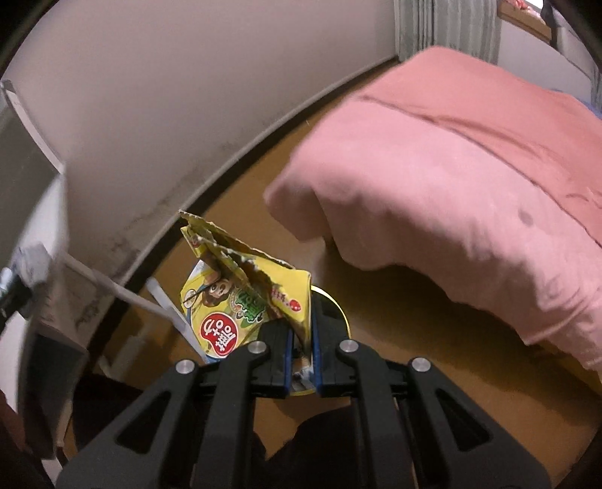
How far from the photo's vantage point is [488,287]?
340mm

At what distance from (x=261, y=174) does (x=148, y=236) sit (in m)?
0.622

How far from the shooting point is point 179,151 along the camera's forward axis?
0.799 metres

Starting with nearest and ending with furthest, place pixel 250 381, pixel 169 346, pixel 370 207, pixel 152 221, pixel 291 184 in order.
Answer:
1. pixel 250 381
2. pixel 370 207
3. pixel 291 184
4. pixel 169 346
5. pixel 152 221

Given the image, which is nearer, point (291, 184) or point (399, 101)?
point (291, 184)

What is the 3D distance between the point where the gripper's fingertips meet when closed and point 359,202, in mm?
298

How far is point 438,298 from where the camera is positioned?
26.42 inches

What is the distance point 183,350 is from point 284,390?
2.829ft

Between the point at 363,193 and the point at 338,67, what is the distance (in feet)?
4.879

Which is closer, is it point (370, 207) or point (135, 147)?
point (370, 207)

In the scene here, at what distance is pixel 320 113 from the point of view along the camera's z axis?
134.5 centimetres

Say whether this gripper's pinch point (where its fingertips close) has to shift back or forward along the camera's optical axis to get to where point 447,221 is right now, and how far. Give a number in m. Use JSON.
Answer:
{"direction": "forward", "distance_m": 0.200}

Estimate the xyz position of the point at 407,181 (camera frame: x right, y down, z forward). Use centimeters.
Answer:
(18.3, -11.5, 36.5)

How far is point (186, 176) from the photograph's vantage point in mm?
887

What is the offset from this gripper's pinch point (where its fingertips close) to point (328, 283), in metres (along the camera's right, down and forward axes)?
(0.088, 0.086, 0.648)

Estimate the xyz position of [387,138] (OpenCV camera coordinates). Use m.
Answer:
(0.191, -0.244, 0.454)

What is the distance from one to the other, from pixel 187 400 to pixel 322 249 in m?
0.801

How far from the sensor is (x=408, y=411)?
58mm

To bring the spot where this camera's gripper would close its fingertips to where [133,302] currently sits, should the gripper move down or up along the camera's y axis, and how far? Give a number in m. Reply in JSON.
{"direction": "down", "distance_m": 0.130}

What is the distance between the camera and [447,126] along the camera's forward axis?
1.558 ft

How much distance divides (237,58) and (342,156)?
2.660 feet

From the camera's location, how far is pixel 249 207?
101.0 cm

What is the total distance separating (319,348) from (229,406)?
4.0 cm

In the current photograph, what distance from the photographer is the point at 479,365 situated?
0.521m

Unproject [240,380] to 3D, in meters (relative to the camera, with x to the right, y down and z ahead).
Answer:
(-0.019, 0.041, 0.062)

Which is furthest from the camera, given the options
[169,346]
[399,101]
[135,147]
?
[169,346]
